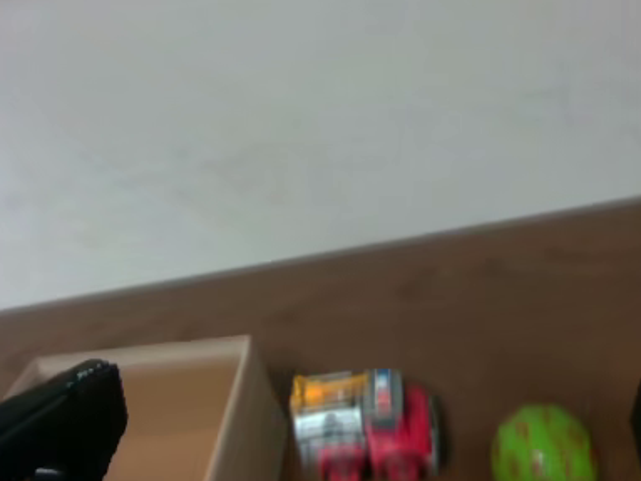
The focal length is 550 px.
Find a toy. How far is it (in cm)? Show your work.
Position in the image: (543, 460)
Endpoints: (492, 460), (594, 460)
Apparent span = 594 - 492 = 102 px
Real span ≈ 6.2 cm
Depth = focal length * real span / apparent span = 550 * 6.2 / 102 = 33.4 cm
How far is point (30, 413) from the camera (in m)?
0.077
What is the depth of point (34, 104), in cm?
54.6
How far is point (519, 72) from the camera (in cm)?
54.5
